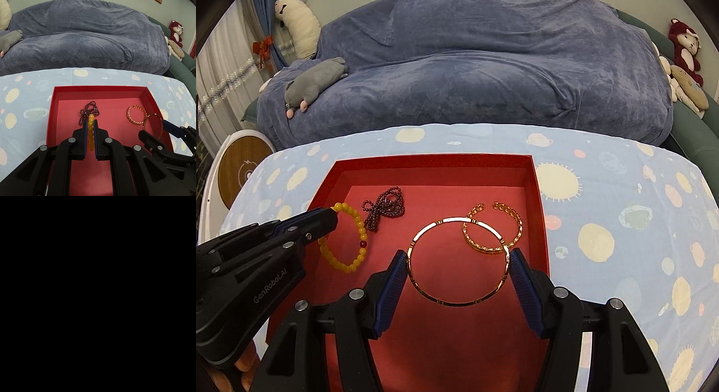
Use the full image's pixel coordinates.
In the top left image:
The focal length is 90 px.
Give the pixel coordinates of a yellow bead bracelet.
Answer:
(90, 132)

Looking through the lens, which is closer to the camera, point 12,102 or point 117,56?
point 12,102

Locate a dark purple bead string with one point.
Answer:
[89, 111]

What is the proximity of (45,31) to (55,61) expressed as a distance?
580mm

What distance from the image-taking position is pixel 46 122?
180 mm

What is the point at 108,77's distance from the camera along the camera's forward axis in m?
0.309

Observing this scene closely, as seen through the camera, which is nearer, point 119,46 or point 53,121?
point 53,121

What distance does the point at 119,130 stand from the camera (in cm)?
19.7

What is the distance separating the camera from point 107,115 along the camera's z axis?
0.217 meters

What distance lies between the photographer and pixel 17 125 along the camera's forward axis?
0.154 metres

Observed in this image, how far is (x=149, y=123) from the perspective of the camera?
0.216 m

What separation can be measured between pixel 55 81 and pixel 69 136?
0.581 ft

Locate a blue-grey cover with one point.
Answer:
(82, 42)

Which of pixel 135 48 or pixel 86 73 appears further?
pixel 135 48

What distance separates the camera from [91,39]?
2.160 ft

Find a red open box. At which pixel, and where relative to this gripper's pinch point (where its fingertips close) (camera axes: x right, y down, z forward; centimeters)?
(52,105), offset (-7.6, -2.0, 3.3)

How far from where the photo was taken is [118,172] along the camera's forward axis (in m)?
0.041

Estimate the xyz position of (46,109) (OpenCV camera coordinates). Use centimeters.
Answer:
(-12.3, 2.8, 20.0)

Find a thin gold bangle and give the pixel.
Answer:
[154,125]

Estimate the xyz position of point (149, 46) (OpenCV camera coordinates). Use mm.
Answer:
(583, -558, 796)

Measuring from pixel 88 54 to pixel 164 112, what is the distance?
626 millimetres

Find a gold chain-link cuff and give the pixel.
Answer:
[137,116]

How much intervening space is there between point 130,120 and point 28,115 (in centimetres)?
25.2
